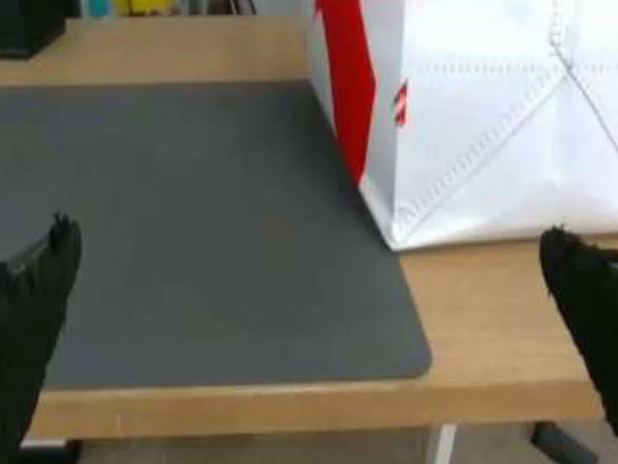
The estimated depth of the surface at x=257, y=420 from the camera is 313mm.
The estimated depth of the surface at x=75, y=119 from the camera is 543mm.
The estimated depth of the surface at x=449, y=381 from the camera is 320mm.
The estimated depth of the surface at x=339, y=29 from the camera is 376mm.
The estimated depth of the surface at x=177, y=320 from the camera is 339mm.
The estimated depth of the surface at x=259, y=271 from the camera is 378mm.
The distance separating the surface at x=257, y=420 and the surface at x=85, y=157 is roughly 277mm.
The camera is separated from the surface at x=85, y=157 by 486mm.
